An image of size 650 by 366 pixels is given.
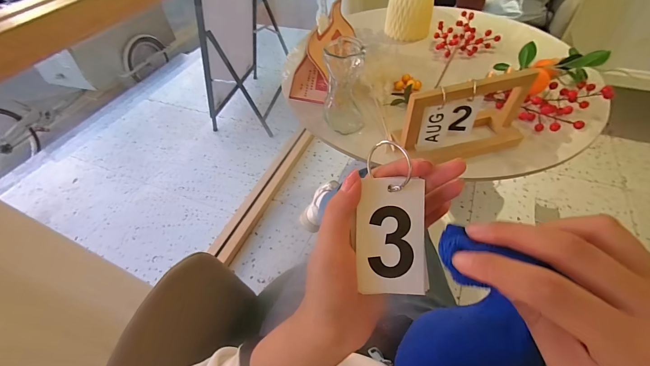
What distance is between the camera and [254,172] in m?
1.493

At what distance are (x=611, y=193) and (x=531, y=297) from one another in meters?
1.618

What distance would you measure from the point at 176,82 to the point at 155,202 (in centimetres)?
113.9

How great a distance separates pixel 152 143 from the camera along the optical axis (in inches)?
66.27

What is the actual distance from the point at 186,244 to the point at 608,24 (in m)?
2.138

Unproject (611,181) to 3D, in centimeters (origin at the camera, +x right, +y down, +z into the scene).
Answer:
(127.8, -0.5, 131.5)

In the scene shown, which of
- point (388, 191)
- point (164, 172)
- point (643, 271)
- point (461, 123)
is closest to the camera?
point (643, 271)

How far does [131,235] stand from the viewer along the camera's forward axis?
1.301 m

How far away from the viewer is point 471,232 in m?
0.166

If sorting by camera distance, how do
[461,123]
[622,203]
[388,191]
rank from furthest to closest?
[622,203] > [461,123] > [388,191]

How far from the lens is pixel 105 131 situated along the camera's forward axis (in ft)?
6.113

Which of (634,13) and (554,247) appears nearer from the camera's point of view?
(554,247)

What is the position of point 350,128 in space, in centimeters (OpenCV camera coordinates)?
(4.7, -10.1, 54.9)

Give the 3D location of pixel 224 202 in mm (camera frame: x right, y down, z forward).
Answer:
(-469, 91, 1373)

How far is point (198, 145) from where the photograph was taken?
5.455 feet

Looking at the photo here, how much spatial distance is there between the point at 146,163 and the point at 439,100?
64.30 inches

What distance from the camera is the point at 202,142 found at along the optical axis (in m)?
1.679

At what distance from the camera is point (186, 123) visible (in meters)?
1.809

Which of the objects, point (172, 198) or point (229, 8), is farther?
point (229, 8)

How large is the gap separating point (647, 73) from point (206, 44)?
205.0 cm

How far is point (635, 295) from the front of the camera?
0.120 meters

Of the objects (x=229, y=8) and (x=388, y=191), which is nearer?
(x=388, y=191)

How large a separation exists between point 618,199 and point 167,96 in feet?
8.321
